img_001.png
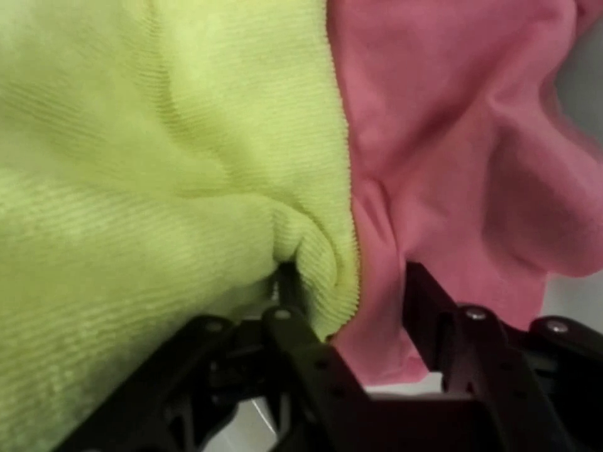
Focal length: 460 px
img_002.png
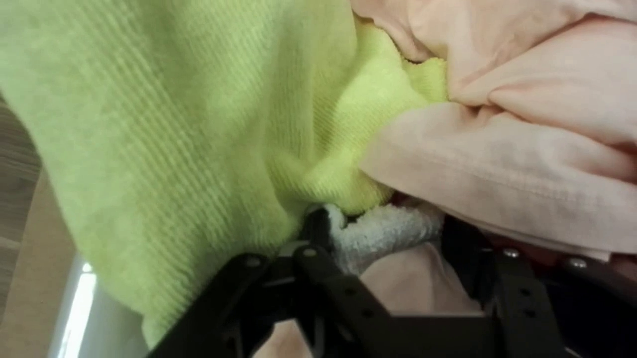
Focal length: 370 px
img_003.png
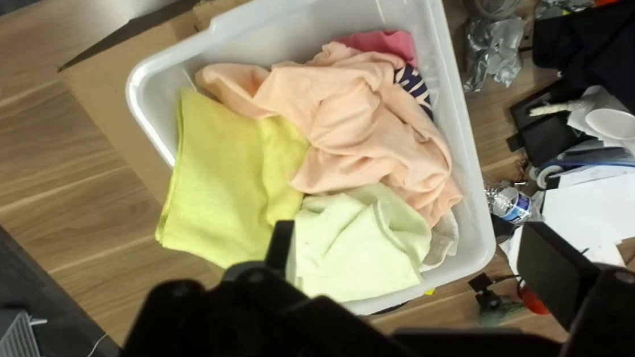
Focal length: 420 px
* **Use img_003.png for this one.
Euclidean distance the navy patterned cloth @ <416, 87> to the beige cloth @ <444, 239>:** 0.20 metres
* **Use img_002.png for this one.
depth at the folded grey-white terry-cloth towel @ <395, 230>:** 0.13 metres
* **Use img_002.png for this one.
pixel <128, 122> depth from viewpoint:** 0.08 metres
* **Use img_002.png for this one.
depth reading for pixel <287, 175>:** 0.12 metres
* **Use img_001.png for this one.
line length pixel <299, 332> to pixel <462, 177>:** 0.08 metres
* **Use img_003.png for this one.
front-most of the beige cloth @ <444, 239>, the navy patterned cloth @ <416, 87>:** the navy patterned cloth
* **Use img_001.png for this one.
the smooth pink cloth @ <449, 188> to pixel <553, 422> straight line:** 0.09 metres
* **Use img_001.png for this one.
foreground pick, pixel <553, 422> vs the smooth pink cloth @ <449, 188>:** pixel <553, 422>
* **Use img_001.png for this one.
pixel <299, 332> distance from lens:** 0.12 metres
